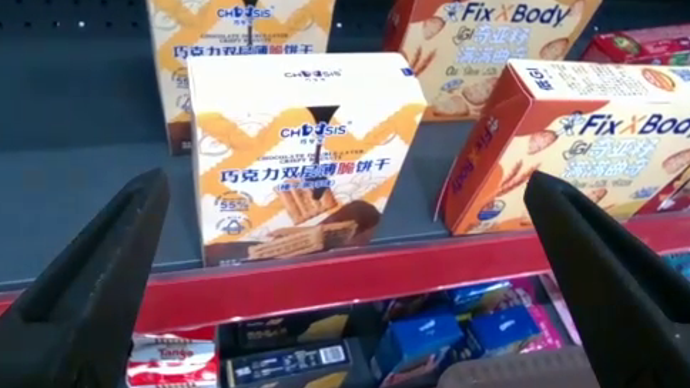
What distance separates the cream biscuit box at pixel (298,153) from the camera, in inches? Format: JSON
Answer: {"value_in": 9.6}
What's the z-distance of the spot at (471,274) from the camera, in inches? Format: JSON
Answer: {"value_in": 15.1}
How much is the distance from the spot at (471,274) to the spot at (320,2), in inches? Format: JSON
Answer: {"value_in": 9.4}
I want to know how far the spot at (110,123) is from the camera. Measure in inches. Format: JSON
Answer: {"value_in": 15.1}
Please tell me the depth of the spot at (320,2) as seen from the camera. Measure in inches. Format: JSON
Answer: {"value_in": 11.9}
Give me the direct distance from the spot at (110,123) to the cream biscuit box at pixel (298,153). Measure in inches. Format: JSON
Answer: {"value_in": 9.0}
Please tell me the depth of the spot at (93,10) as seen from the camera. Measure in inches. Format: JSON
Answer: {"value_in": 17.2}
